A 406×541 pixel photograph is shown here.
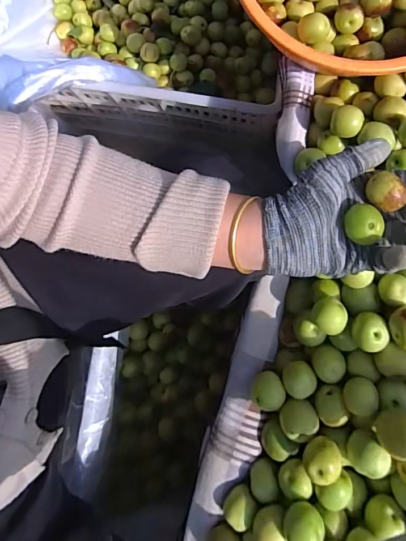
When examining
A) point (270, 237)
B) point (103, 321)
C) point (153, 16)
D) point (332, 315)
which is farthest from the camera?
point (153, 16)

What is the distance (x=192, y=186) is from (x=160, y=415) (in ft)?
1.617

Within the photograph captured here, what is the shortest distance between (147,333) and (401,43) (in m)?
0.563

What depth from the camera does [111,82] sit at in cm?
55.5

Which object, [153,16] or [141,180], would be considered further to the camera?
[153,16]

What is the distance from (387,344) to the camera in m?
0.385

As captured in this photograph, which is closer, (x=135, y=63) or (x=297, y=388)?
(x=297, y=388)

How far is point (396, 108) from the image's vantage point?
0.370 m

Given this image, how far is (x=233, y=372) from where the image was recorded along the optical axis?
46.0cm

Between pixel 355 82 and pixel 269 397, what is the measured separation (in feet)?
1.109

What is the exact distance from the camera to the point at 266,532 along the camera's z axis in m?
0.426

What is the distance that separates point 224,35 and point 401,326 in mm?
565

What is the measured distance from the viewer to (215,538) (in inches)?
18.80

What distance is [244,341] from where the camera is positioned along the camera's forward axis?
456mm

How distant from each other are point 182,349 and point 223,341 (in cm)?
6.8

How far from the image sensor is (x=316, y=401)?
1.379 ft

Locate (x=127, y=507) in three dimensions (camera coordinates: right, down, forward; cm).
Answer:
(-10.3, 30.8, 71.7)

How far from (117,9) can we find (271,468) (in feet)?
2.364

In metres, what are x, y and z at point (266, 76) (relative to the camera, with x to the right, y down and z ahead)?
(0.116, -0.357, 0.671)

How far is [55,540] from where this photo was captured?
49.3 centimetres

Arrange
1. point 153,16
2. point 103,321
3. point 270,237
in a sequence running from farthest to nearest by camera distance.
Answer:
point 153,16
point 103,321
point 270,237

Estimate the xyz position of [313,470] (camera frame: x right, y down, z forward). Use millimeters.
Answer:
(97, 155, 406)

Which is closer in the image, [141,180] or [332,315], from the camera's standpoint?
[141,180]
